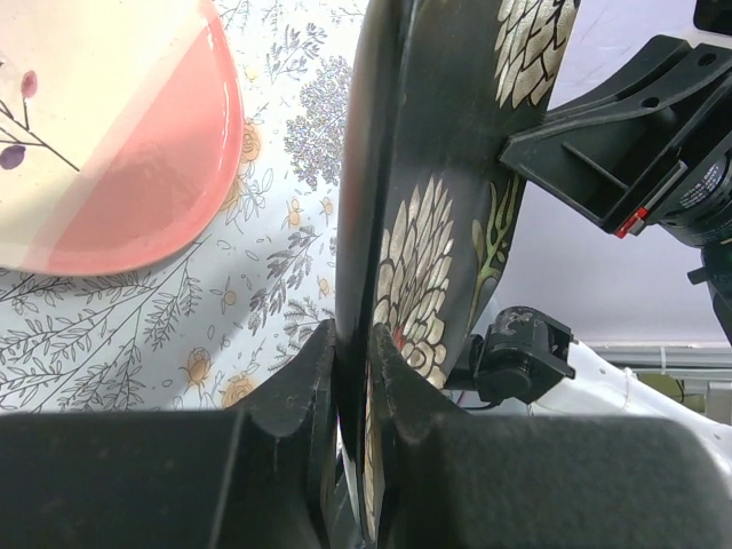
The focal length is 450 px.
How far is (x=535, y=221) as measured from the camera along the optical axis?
2.205 ft

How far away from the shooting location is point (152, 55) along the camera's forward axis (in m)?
0.240

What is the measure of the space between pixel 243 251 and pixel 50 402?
13.8cm

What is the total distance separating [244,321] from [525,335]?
276 mm

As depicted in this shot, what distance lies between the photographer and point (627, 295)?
679mm

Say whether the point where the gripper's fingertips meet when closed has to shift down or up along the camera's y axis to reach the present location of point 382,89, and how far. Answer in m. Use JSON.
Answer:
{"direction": "up", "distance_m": 0.054}

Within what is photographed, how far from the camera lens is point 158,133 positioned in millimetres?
240

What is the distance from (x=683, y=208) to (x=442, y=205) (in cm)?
19.1

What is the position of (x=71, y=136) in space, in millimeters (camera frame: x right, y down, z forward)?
(-130, -65, 202)

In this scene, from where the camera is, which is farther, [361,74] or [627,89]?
[627,89]

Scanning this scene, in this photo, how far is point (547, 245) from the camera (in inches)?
27.08

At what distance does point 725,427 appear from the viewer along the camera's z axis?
42.3 cm

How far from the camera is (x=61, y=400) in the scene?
19.7 cm

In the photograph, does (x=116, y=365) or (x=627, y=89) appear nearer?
(x=116, y=365)

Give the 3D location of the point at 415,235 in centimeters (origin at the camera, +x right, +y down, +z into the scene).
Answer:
(2.1, -1.5, 15.7)

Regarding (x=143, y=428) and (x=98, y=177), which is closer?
(x=143, y=428)

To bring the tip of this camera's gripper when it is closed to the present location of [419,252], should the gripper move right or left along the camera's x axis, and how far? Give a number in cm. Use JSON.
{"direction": "right", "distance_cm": 2.4}

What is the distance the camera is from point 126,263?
0.218m

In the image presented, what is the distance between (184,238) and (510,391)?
13.33 inches

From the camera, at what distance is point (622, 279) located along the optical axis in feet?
2.190

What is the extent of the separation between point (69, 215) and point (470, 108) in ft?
0.580

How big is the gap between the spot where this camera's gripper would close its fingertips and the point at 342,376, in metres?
0.037

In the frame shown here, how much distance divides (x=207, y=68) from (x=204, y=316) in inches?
5.94

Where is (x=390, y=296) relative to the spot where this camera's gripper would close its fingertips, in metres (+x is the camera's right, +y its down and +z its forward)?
(0.013, -0.012, 0.002)

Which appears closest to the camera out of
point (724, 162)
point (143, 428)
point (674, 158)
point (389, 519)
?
point (143, 428)

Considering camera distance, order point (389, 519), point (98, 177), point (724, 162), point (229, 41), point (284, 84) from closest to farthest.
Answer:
point (389, 519) < point (98, 177) < point (724, 162) < point (229, 41) < point (284, 84)

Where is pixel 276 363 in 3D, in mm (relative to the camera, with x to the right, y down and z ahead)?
(-56, 59, 314)
